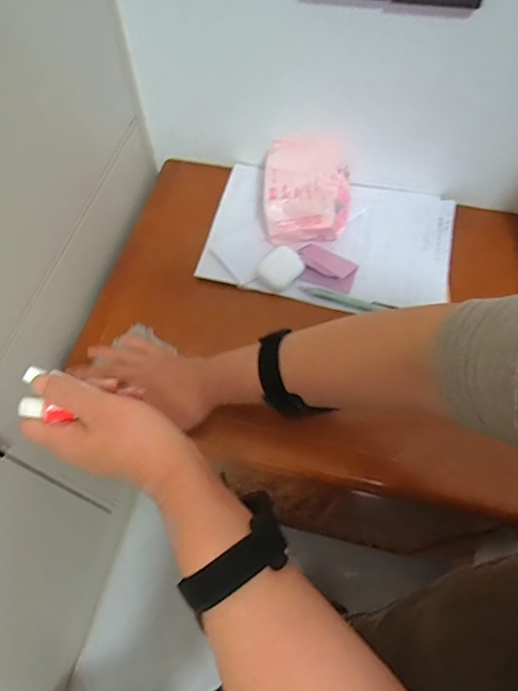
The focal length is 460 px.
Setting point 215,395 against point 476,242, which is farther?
point 476,242

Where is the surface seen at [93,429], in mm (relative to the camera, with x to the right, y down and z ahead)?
(-111, 56, 305)

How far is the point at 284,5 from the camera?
0.60 meters

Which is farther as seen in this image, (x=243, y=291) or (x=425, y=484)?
(x=243, y=291)

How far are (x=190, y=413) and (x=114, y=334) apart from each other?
0.525 feet

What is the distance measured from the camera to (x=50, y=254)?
1.695 feet

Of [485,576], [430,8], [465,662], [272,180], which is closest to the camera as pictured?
[465,662]

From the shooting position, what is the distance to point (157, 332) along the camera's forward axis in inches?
21.35

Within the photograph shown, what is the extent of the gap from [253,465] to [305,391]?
0.14 metres

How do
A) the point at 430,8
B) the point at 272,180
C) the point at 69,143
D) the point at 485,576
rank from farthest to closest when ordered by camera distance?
the point at 272,180 → the point at 69,143 → the point at 430,8 → the point at 485,576

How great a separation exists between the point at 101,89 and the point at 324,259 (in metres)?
0.34

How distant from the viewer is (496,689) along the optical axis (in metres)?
0.30

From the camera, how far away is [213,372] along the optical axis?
17.62 inches

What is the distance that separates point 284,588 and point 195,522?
68mm

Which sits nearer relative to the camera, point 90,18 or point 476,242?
point 90,18

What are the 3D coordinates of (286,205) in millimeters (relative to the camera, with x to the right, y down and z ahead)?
(34, -172, 560)

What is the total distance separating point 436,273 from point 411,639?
412mm

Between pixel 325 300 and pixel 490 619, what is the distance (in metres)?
0.35

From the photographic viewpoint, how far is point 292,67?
670mm

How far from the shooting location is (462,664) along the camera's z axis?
0.31 meters

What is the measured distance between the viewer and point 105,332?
20.97 inches

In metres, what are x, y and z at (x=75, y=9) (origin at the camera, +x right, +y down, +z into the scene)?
(-0.193, -0.353, 0.467)

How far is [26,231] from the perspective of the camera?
49.7cm
